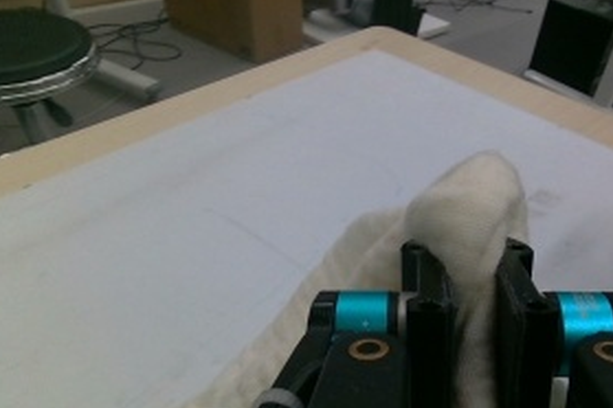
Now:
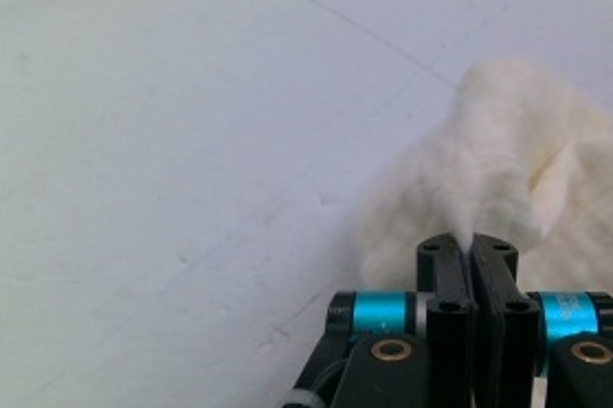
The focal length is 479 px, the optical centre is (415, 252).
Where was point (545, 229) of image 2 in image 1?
hidden
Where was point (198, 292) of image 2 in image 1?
out of view
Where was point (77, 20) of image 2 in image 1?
[79, 246]
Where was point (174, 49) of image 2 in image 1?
[137, 263]
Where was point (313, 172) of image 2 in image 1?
[210, 345]
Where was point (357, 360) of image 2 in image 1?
on the gripper
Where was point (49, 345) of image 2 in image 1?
out of view
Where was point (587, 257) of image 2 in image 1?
hidden
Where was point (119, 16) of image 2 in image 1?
[106, 242]
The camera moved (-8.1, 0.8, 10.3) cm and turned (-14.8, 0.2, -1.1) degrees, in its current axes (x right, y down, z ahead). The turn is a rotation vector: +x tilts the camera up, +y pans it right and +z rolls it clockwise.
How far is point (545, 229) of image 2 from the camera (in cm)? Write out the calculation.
In image 1: hidden, so can't triangulate
Depth by eye ~ 15.1 cm
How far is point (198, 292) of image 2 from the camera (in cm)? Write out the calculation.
In image 1: out of view, so can't triangulate
Depth by eye ~ 14.3 cm
